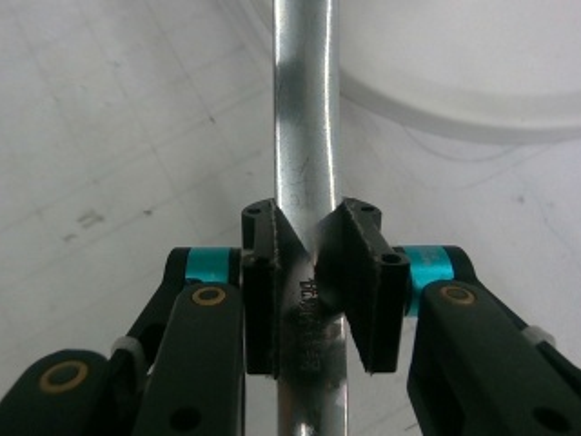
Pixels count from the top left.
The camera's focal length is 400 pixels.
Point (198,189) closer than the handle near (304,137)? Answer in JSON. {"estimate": false}
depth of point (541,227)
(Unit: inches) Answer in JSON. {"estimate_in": 5.4}
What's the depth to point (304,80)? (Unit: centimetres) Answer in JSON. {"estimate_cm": 9.7}
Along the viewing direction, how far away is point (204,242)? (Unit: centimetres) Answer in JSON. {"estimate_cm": 13.5}
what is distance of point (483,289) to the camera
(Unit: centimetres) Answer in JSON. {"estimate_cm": 7.7}
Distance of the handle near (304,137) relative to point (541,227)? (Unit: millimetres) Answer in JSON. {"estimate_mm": 94}
